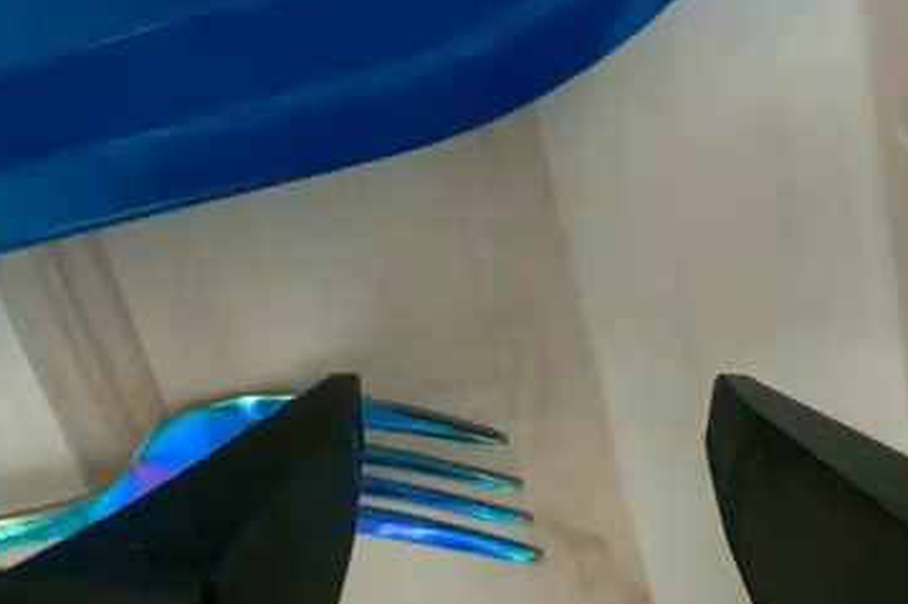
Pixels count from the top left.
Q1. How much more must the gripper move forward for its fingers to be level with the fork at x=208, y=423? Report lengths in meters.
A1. 0.017m.

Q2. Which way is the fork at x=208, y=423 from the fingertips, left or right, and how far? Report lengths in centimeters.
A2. 5.0cm to the left.

